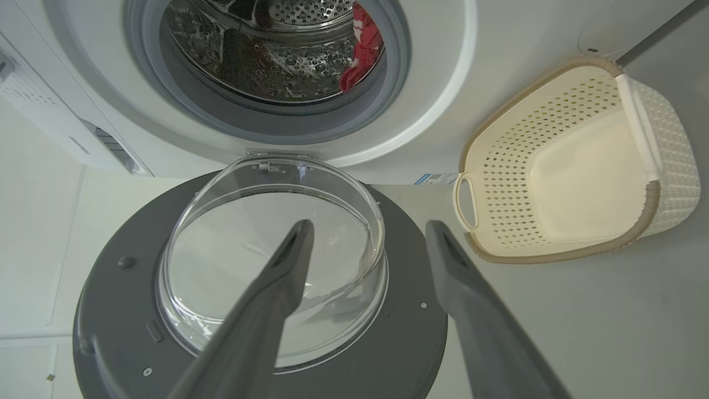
[request] What depth would a depth sensor at the camera report for the surface at 104,76?
[reply] 358 mm
[request] Which of these two is further from the camera: the surface at 240,117, the surface at 593,78?
[reply] the surface at 240,117
[request] the surface at 625,81 further than 500 mm from cam
[reply] no
[request] How far does the camera sit from the surface at 63,50?
[reply] 316 mm
[request] Quick one: the surface at 464,99 nearer the lens than the surface at 69,127?
[reply] yes
[request] In the actual world, the surface at 593,78 is how far from the surface at 104,76?
[reply] 575 mm
[request] The surface at 625,81 and the surface at 464,99: distance?
[reply] 168 mm
